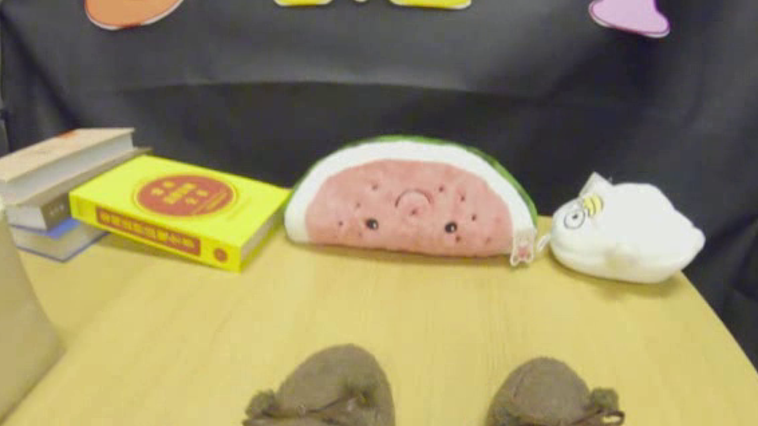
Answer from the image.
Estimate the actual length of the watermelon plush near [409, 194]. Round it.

My estimate is 11 inches.

